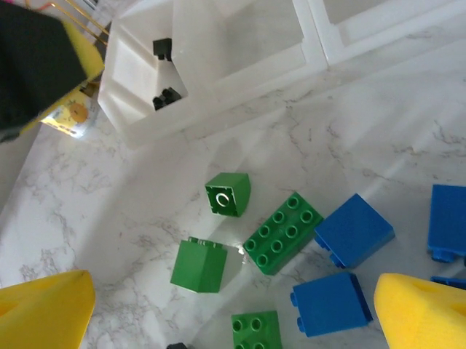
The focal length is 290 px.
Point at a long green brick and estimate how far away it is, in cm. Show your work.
Position in the image: (256, 331)
Edges: (233, 333), (279, 329)
Apparent span = sqrt((279 - 233)^2 + (333 - 329)^2) = 46 px
True span: about 3.4 cm
Depth = focal length * true span / apparent span = 290 * 3.4 / 46 = 21.4 cm
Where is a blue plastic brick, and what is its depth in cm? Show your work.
Position in the image: (354, 230)
Edges: (331, 251), (377, 212)
Apparent span = sqrt((377 - 331)^2 + (251 - 212)^2) = 60 px
True span: about 3.9 cm
Depth = focal length * true span / apparent span = 290 * 3.9 / 60 = 18.9 cm
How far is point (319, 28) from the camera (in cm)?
22.9
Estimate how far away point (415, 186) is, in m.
0.204
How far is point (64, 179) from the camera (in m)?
0.465
